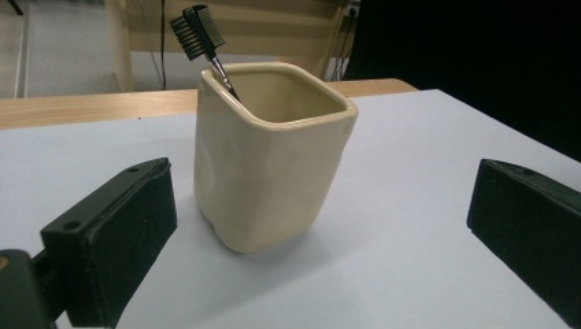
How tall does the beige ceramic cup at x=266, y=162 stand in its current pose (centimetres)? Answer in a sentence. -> I'd say 11.0 centimetres.
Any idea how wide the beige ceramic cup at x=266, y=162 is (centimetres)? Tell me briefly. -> Close to 9.3 centimetres.
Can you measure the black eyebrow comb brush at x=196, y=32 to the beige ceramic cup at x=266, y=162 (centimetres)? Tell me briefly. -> About 8.4 centimetres apart.
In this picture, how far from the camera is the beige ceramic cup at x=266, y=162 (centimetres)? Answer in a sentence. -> The camera is 15.5 centimetres from the beige ceramic cup at x=266, y=162.
